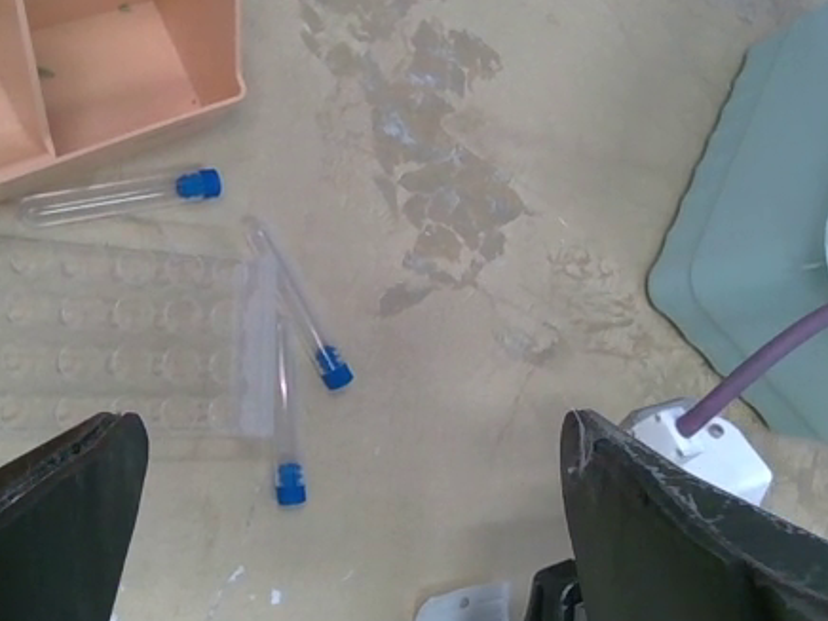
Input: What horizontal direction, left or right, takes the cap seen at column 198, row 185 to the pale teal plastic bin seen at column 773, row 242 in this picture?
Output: Right.
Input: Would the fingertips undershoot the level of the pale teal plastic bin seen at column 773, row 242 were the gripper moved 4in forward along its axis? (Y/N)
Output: Y.
